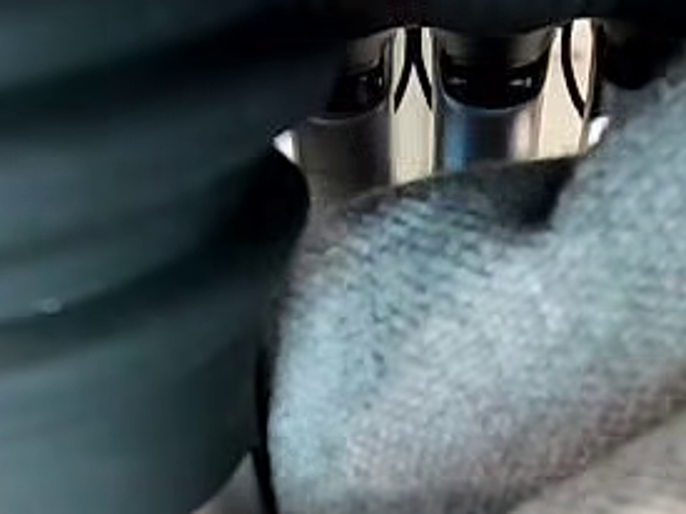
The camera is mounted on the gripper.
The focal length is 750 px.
(1) i need the depth for the spot at pixel column 31, row 308
[m]
Solution: ~0.054m.
(2) what's the real distance the spot at pixel column 477, row 48 to the spot at pixel column 542, row 6
[m]
Solution: ~0.057m.
(3) Depth of the spot at pixel column 552, row 225 from the viewer in m?
Solution: ~0.064m.
(4) Which has the lower depth value, the spot at pixel column 295, row 392 or the spot at pixel column 477, row 48?
Solution: The spot at pixel column 295, row 392.
(5) Which is closer: the spot at pixel column 118, row 33, the spot at pixel column 542, row 6?
Solution: The spot at pixel column 118, row 33.
(6) Quick one: depth of the spot at pixel column 440, row 213 in m?
Solution: ~0.068m.
(7) Checking: how far is the spot at pixel column 295, row 392 from the spot at pixel column 440, row 213 in m?
Solution: ~0.024m.
